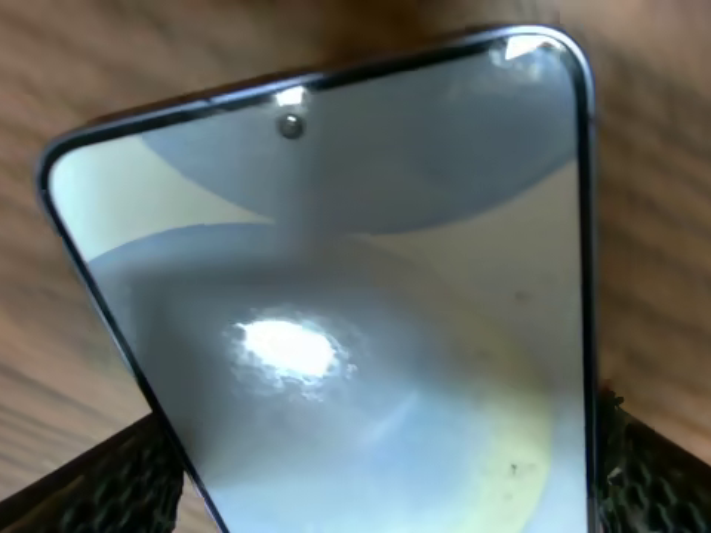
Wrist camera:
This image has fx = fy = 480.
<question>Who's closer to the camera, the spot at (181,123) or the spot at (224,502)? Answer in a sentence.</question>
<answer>Between the spot at (181,123) and the spot at (224,502), the lens is nearest to the spot at (181,123).</answer>
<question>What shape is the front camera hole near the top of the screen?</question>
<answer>The front camera hole is round.</answer>
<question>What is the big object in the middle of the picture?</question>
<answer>A smartphone</answer>
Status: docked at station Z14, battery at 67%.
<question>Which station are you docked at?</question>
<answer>I'm docked at station Z14.</answer>
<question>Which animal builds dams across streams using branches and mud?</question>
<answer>The beaver</answer>
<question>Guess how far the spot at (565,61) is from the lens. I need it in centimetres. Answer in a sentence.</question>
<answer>Measured from the camera, the spot at (565,61) is 6.0 centimeters away.</answer>
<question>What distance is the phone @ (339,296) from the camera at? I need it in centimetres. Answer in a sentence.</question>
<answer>The range from the camera to the phone @ (339,296) is 7.4 centimeters.</answer>
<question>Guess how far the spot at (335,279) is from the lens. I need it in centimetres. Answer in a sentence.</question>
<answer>The depth of the spot at (335,279) is 7.3 centimeters.</answer>
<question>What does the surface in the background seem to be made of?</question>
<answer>It seems to be made of wood, or something with a wood-grain finish.</answer>
